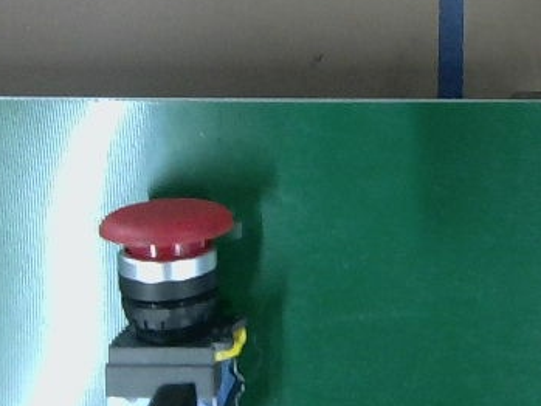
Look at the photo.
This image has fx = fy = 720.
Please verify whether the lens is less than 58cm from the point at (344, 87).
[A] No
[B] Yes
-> B
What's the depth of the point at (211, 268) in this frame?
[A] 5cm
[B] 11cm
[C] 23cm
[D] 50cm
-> C
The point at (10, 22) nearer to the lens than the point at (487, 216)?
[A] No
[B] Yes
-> A
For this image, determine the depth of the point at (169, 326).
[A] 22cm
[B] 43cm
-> A
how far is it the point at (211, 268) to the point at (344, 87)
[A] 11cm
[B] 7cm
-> A
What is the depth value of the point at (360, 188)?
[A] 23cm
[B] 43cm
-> A
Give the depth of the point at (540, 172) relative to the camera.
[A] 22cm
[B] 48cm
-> A
